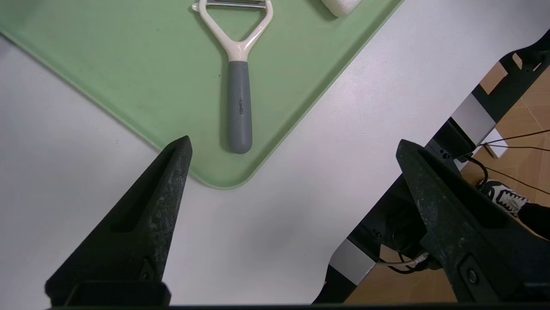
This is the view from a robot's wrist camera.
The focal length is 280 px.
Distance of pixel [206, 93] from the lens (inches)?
10.5 in
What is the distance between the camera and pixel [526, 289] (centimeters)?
6.1 cm
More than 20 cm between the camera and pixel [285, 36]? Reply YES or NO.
YES
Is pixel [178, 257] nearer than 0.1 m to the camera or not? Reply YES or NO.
NO
